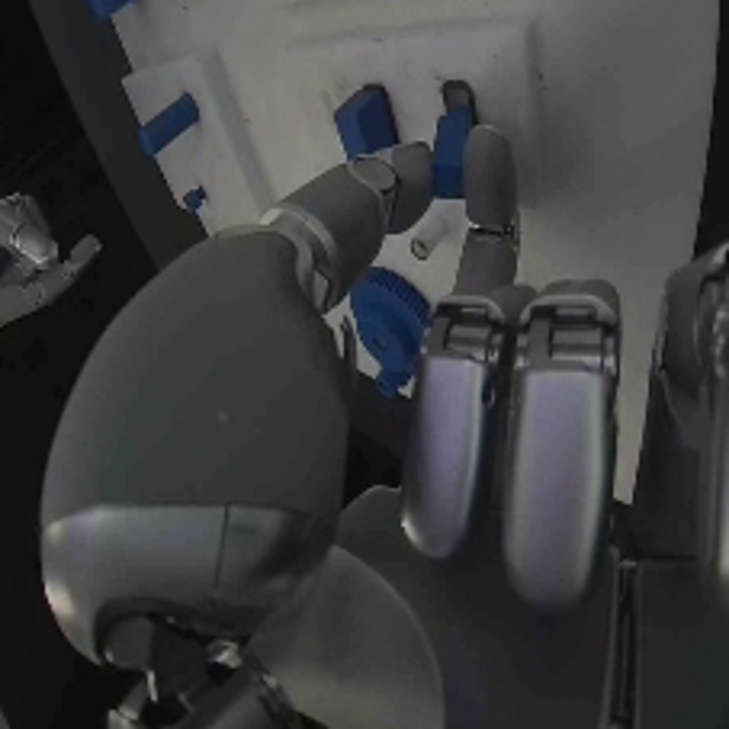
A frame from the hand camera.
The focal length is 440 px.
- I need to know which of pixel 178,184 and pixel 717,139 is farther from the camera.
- pixel 178,184
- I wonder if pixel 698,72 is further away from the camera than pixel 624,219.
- no
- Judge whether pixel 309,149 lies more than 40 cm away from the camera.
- no
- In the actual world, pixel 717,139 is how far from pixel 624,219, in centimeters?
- about 3.7 cm
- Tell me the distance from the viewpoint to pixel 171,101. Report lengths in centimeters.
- about 25.6 cm
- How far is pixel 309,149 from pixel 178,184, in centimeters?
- about 19.4 cm
